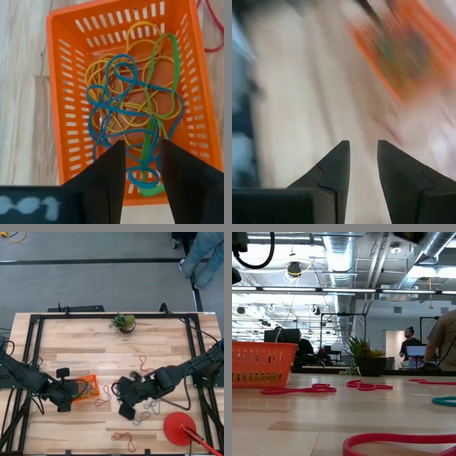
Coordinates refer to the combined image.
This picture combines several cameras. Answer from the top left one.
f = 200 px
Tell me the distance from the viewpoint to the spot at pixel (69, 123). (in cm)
16.8 cm
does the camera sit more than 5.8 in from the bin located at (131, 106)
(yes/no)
yes
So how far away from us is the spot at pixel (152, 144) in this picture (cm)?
18.2 cm
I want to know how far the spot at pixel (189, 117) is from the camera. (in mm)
169 mm
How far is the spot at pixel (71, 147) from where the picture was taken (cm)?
16.5 cm
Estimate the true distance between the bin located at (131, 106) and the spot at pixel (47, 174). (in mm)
114 mm
